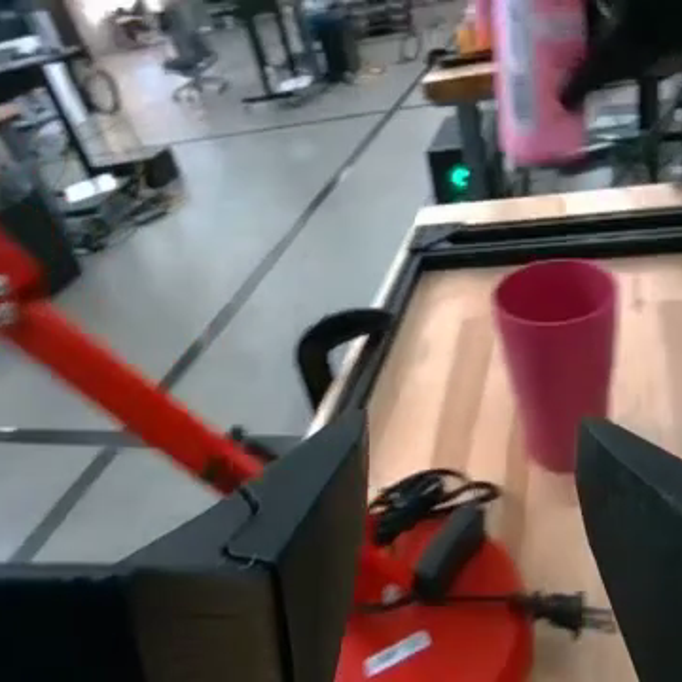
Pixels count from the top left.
Is the red cup too wide for a 1.1 in grip? Answer yes or no.
Answer: yes
To land on the pink paint bottle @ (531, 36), should the red cup move up or down on screen?
Answer: up
Would the pink paint bottle have to shift to the right or to the left to be centred horizontally in the shot?
Answer: left
